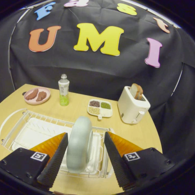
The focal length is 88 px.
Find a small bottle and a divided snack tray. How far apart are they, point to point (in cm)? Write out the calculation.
Small bottle: pixel (63, 90), depth: about 49.1 cm
Divided snack tray: pixel (100, 108), depth: about 57.4 cm
Gap in the image plane: about 25.7 cm
Depth gap = 57.4 - 49.1 = 8.3 cm
Straight-line distance = sqrt(gap in the image plane^2 + depth gap^2) = sqrt(25.7^2 + 8.3^2) = 27.0 cm
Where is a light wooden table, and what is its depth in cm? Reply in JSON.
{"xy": [145, 132], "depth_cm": 43.8}
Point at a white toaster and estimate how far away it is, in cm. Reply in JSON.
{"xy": [132, 107], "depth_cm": 41.1}
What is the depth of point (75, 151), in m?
0.115
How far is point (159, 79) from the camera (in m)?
0.582
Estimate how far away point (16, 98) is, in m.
0.512
